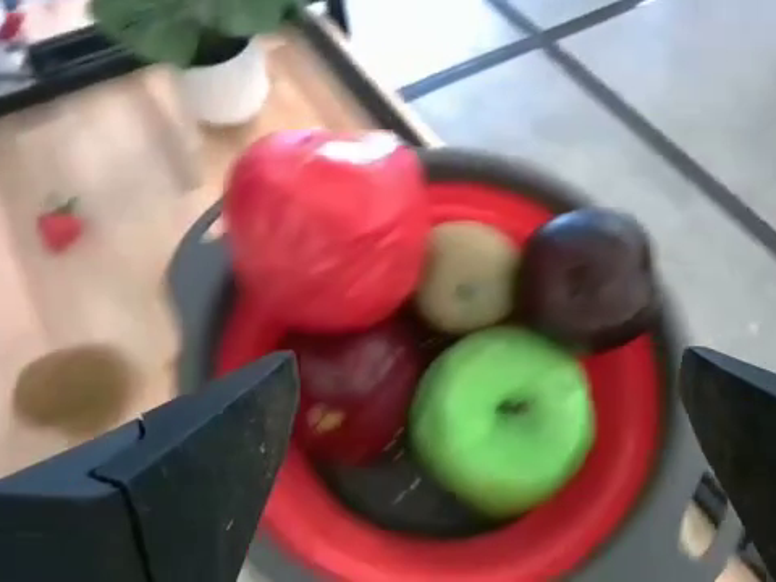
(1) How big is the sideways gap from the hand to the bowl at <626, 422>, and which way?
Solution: Right: 6.1 cm
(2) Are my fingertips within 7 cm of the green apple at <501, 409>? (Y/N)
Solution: N
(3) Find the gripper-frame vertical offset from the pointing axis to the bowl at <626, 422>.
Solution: Down: 7.4 cm
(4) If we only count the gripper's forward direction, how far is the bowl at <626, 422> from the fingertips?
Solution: About 8.9 cm
